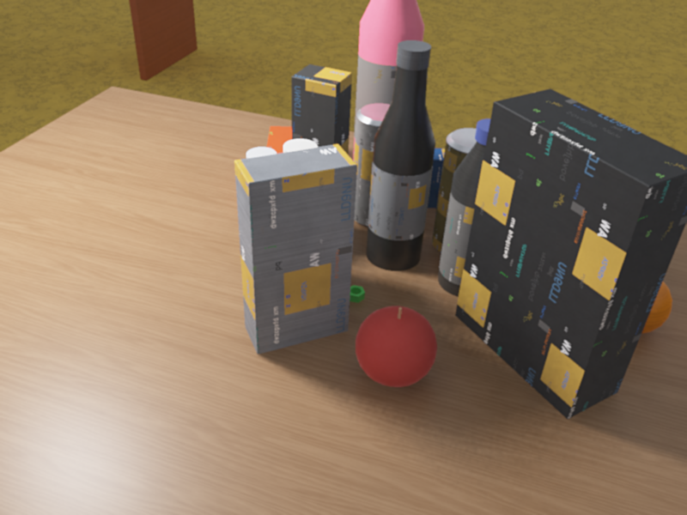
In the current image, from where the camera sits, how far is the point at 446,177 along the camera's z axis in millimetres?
687

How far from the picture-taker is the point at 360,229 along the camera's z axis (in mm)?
775

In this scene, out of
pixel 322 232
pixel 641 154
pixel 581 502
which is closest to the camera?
pixel 641 154

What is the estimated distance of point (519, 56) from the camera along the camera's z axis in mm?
3314

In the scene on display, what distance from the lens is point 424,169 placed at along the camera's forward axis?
0.65m

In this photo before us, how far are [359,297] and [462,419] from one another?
167mm

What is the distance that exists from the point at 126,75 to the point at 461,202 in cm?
262.5

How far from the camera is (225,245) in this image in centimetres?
74.0

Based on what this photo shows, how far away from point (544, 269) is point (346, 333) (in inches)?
7.71

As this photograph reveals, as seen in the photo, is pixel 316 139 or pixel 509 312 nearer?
pixel 509 312

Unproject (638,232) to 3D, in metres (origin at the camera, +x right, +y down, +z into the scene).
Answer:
(0.197, -0.017, 0.450)

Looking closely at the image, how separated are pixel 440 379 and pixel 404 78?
271 millimetres

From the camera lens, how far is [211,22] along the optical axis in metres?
3.55

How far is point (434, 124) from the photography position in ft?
8.66

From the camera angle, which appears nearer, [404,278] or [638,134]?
[638,134]

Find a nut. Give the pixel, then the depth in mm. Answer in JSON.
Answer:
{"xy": [358, 295], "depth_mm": 665}

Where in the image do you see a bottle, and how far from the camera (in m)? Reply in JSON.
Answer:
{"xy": [402, 166], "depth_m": 0.640}

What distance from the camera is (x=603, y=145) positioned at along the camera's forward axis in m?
0.47

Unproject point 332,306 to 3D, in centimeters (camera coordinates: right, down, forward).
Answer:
(-1.0, 4.5, 60.8)
